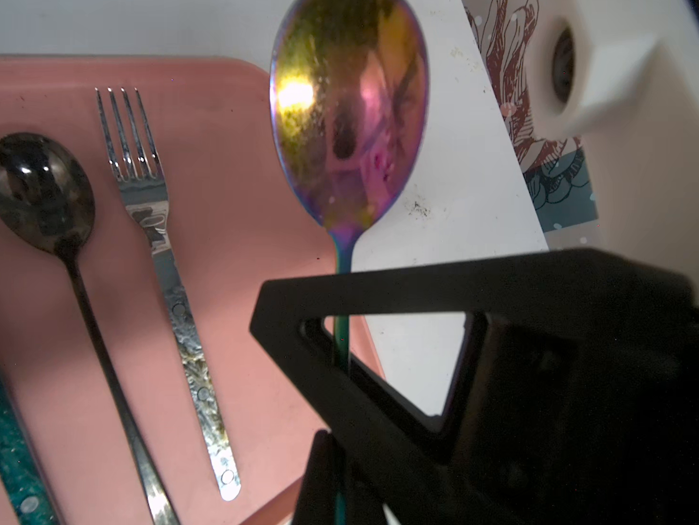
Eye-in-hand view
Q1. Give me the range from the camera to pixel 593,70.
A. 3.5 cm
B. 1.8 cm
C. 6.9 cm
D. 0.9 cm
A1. C

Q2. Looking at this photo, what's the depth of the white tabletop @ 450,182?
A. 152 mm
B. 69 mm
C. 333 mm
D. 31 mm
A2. C

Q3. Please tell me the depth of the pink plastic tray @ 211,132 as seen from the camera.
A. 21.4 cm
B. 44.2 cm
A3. A

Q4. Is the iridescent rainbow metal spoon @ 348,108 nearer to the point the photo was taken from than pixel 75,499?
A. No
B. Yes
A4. B

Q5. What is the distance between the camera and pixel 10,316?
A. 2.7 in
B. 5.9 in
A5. B

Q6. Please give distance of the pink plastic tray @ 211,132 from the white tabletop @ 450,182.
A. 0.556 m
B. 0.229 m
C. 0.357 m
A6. B

